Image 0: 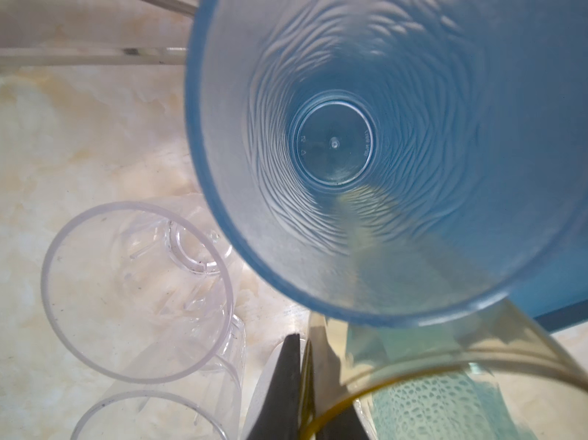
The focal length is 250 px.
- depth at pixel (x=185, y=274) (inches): 8.0
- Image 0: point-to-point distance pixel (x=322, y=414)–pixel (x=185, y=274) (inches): 6.7
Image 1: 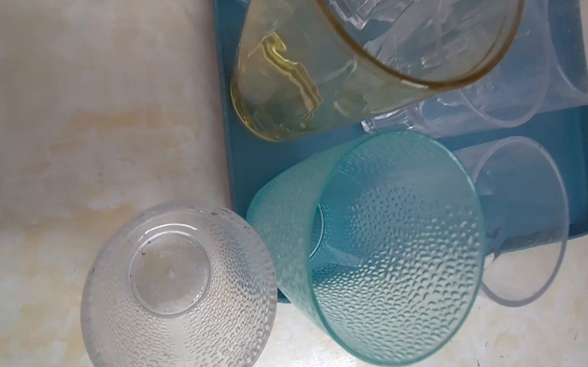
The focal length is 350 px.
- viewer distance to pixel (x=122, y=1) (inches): 7.9
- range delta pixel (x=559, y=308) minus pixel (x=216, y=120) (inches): 5.2
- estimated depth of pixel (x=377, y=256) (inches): 7.3
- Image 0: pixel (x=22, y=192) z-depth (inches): 7.4
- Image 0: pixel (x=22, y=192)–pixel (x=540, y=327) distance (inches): 16.8
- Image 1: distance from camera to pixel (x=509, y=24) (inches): 4.6
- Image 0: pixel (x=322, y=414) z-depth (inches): 2.4
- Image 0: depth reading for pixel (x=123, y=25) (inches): 6.3
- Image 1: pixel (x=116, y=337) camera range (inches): 4.7
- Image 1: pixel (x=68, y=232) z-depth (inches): 7.0
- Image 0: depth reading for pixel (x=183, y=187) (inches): 7.3
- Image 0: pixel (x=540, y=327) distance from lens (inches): 8.3
